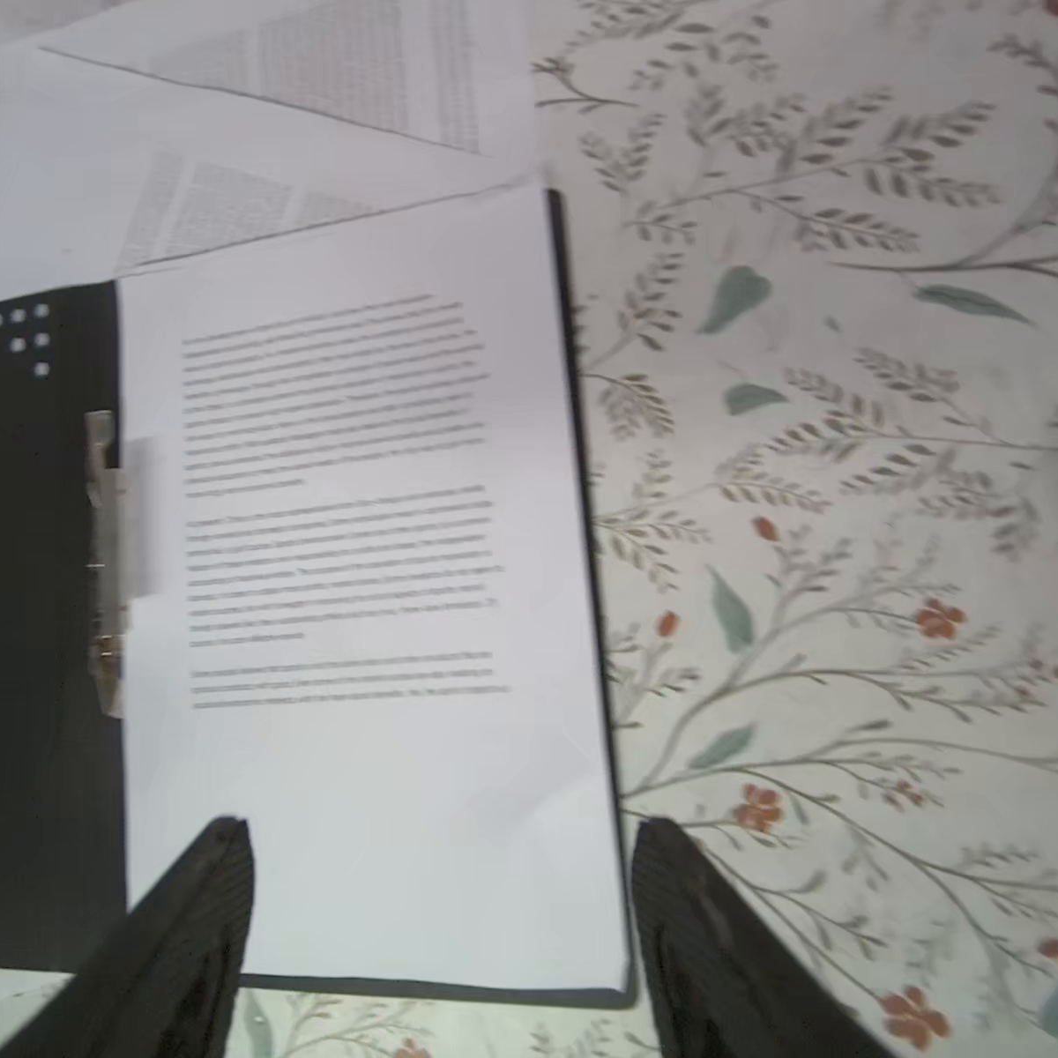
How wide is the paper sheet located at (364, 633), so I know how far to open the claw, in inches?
8.3 inches.

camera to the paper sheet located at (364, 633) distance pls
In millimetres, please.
253 millimetres.

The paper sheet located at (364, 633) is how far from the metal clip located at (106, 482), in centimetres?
15.0 centimetres.

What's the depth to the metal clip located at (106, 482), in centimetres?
28.9 centimetres.

